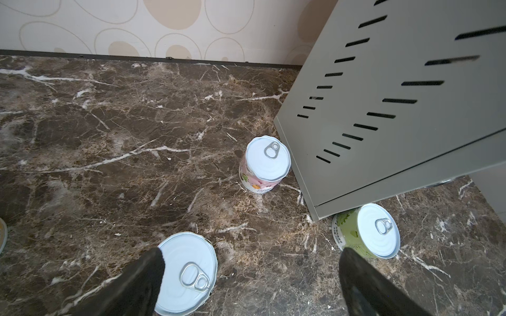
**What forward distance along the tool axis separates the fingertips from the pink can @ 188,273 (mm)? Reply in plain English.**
Depth-wise, along the approach, the pink can @ 188,273 lies in front of the fingers by 59 mm.

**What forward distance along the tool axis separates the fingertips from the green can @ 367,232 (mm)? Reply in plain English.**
Depth-wise, along the approach, the green can @ 367,232 lies in front of the fingers by 127 mm.

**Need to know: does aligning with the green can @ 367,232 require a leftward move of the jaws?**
no

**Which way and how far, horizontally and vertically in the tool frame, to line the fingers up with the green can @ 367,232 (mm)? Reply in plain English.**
The alignment correction needed for the green can @ 367,232 in the end effector's frame is 177 mm right and 125 mm down.

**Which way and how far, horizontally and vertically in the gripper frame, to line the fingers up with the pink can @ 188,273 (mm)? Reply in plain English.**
Aligning the claw with the pink can @ 188,273 in the gripper's frame takes 66 mm left and 105 mm down.

